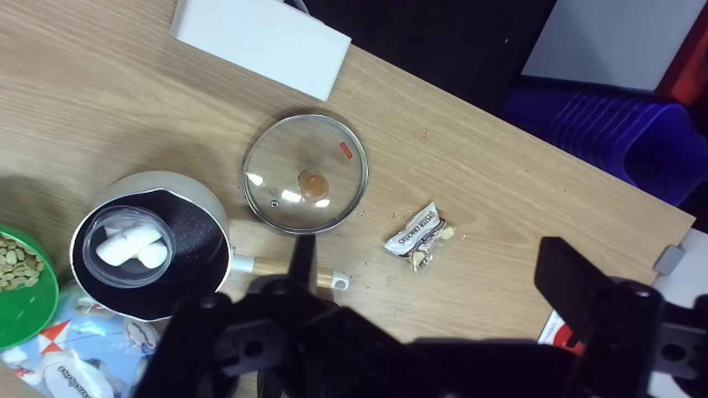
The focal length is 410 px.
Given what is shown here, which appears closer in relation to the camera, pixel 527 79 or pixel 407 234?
pixel 407 234

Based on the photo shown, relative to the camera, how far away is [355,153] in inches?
21.69

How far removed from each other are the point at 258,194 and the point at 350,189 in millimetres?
126

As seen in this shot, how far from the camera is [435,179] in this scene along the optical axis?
0.618 m

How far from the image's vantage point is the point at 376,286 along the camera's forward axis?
67.0 centimetres

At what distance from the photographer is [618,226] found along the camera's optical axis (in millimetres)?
775

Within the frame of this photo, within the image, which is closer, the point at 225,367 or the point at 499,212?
the point at 225,367

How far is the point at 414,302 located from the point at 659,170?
0.772 metres

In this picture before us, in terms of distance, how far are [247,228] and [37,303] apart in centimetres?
25.5

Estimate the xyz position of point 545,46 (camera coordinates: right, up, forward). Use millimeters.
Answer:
(567, 461, 1206)

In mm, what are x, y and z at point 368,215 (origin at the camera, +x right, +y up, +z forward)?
(22, -21, 613)

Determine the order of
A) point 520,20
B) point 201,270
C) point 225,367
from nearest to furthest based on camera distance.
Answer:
point 225,367, point 201,270, point 520,20

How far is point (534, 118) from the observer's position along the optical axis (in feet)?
3.799

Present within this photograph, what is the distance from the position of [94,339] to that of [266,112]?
34.6cm

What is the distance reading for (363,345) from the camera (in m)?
0.085

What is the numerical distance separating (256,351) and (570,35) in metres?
1.288

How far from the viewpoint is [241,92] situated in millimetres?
494

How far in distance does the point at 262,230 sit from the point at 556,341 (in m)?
0.622

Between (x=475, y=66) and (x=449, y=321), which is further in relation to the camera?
(x=475, y=66)

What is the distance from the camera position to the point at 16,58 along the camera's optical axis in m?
0.418

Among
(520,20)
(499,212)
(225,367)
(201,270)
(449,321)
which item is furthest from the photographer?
(520,20)

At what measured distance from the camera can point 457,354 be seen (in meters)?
0.092

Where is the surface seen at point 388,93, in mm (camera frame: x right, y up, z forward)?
(46, 145, 543)
